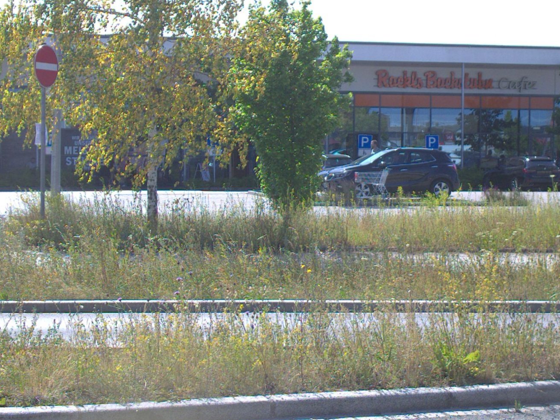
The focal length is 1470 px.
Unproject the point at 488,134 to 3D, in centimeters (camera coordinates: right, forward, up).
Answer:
(1109, 7848, 397)

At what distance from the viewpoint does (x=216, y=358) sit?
8.47 m

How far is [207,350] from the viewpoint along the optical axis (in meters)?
8.21

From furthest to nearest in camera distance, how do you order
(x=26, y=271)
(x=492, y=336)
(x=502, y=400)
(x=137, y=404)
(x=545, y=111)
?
(x=545, y=111) → (x=26, y=271) → (x=492, y=336) → (x=502, y=400) → (x=137, y=404)

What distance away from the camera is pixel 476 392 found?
841cm

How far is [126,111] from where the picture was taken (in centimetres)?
2152

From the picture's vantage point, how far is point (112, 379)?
811 centimetres

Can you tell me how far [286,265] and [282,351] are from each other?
7338 mm

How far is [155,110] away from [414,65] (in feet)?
166

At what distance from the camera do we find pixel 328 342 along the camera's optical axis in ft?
30.8

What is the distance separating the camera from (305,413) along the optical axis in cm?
785

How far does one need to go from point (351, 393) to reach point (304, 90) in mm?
19190

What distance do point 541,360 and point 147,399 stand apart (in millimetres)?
2382

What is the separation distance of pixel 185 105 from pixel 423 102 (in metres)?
50.5

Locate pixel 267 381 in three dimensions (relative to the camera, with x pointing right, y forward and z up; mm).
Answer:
(-68, 8309, -961)

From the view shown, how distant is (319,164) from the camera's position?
27.9 meters

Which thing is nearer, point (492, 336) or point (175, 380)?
point (175, 380)

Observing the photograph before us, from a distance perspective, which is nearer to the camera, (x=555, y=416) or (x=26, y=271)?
(x=555, y=416)

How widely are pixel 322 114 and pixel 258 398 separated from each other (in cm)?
1959

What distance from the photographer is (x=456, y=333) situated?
29.5 feet

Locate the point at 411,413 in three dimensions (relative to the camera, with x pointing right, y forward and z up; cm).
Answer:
(72, 811, -111)

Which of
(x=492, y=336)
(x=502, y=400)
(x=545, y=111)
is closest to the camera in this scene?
(x=502, y=400)

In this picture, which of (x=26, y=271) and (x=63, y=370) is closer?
(x=63, y=370)
